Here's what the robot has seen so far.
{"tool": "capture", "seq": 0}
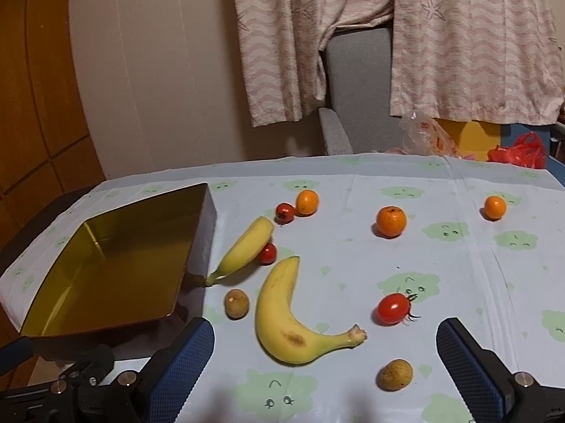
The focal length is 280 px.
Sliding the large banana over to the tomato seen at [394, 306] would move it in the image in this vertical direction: down.
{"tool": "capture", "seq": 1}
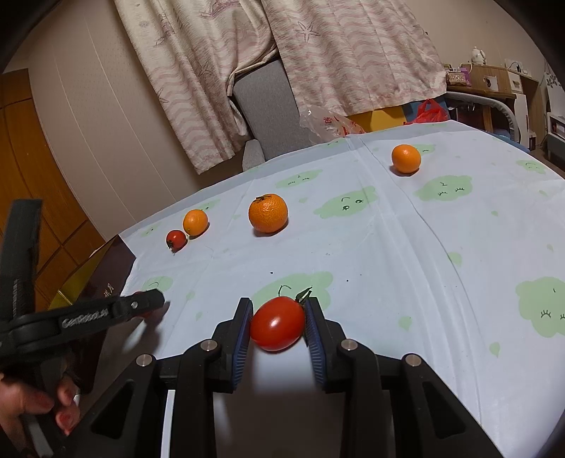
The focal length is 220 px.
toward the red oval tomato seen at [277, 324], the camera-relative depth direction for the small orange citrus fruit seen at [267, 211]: closer
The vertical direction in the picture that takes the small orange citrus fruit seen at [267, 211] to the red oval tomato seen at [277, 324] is down.
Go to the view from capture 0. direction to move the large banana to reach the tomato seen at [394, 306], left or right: right
